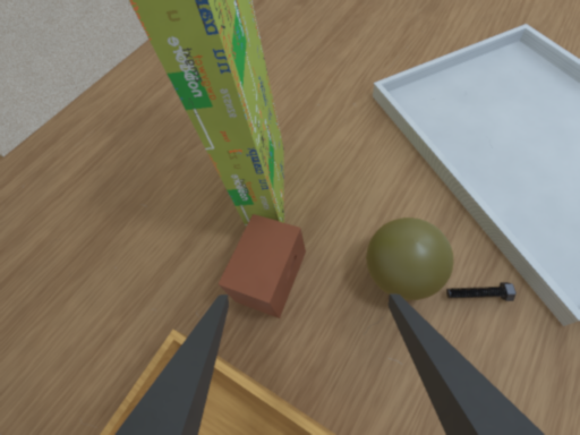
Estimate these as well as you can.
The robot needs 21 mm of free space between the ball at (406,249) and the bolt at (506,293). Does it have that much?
No.
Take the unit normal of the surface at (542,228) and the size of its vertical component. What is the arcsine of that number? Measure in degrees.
90
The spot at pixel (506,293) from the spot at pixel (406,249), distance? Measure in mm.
92
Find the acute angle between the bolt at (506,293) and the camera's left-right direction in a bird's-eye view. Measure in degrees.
0
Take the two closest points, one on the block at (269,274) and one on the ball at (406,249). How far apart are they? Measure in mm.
51
